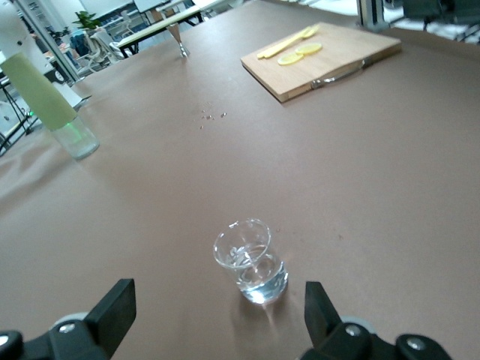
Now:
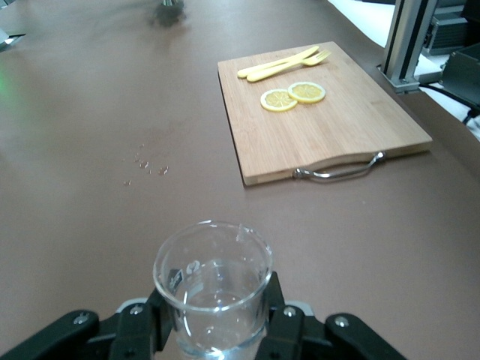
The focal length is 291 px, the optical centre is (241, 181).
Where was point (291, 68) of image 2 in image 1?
[294, 43]
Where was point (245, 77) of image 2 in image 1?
[263, 56]
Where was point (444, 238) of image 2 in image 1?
[418, 80]
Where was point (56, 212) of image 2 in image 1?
[160, 153]
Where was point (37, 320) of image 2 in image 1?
[171, 189]
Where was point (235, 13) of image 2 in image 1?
[243, 34]
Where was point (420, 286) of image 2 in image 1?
[406, 102]
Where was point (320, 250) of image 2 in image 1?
[339, 109]
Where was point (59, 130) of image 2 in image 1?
[142, 124]
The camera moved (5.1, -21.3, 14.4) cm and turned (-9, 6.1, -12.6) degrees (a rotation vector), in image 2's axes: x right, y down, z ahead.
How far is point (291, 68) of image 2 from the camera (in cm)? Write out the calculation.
In image 1: (294, 43)
Lens distortion: small
Without the rotation = (294, 43) rotated by (9, -6.1, 12.6) degrees = (302, -1)
Disparity in y = -1 - 68 = -69 px
Pixels from centre = -1 - 181 = -182 px
Depth = (focal length * move down - pixels from centre * move ahead) / disparity = (291 * (-21.3) - (-182) * 14.4) / (-69) = (-6198.3 - (-2620.8)) / (-69) = -3577.5 / (-69) = 51.8 cm
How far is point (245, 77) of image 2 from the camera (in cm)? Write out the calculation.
In image 1: (263, 56)
Lens distortion: small
Without the rotation = (263, 56) rotated by (9, -6.1, 12.6) degrees = (267, 4)
Disparity in y = 4 - 77 = -73 px
Pixels from centre = 4 - 181 = -177 px
Depth = (focal length * move down - pixels from centre * move ahead) / disparity = (291 * (-21.3) - (-177) * 14.4) / (-73) = (-6198.3 - (-2548.8)) / (-73) = -3649.5 / (-73) = 50.0 cm
